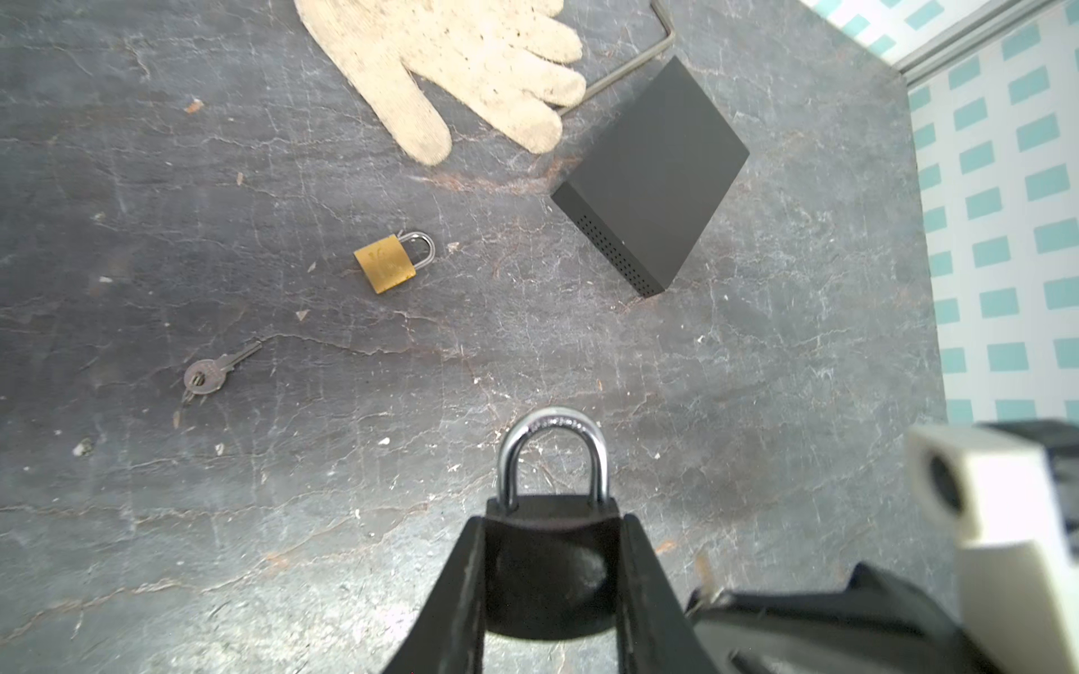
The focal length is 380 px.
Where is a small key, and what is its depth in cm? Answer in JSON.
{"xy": [204, 377], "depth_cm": 17.7}
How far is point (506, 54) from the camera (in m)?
0.262
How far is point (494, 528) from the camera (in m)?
0.082
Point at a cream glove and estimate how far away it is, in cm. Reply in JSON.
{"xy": [474, 45], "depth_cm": 25.4}
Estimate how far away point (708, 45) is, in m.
0.361
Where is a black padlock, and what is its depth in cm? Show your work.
Position in the image: (552, 537)
Edge pixels: (487, 521), (620, 525)
Span in pixels = √((620 − 487)² + (525 − 521)²) = 133 px
Physical span ≈ 3.0 cm
Depth = focal length × physical span / span in pixels = 380 × 3.0 / 133 = 8.6 cm
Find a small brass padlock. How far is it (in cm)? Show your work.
Position in the image: (384, 260)
Edge pixels: (388, 237), (409, 278)
Span in pixels = √((409 − 388)² + (278 − 237)²) = 46 px
Physical span ≈ 2.4 cm
Depth = focal length × physical span / span in pixels = 380 × 2.4 / 46 = 19.8 cm
